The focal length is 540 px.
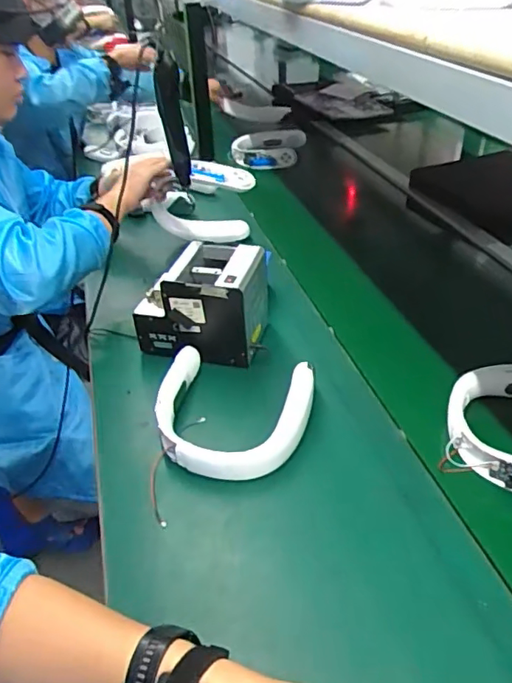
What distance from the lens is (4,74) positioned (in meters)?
0.874

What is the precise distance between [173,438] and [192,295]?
0.695 ft

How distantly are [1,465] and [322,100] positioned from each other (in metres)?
1.662

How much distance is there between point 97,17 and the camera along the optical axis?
97.17 inches

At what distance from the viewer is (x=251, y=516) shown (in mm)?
636

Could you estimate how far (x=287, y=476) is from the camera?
0.677 metres

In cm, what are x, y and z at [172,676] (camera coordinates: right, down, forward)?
(-5.8, 23.4, 37.8)

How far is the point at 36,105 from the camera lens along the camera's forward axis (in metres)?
1.357

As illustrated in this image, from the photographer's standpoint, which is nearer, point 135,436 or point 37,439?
point 135,436

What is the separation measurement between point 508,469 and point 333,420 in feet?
0.739

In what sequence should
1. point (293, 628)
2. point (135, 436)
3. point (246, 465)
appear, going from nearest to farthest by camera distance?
point (293, 628) < point (246, 465) < point (135, 436)

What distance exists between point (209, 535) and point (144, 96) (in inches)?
52.28

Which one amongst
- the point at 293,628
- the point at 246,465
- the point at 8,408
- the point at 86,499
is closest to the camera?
the point at 293,628

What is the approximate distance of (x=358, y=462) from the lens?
0.685 m

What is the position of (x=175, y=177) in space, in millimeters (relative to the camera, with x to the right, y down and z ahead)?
(-153, -312, 1028)

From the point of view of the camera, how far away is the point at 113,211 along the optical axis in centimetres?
92.9

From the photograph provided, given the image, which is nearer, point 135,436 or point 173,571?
point 173,571

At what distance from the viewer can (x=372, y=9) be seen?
28.78 inches

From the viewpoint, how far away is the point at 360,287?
1.098 m

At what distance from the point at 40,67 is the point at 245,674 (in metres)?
1.558

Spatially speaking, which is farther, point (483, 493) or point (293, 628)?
point (483, 493)

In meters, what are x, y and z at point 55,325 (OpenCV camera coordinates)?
(-0.444, -0.035, 1.201)

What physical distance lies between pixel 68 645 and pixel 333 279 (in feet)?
2.834
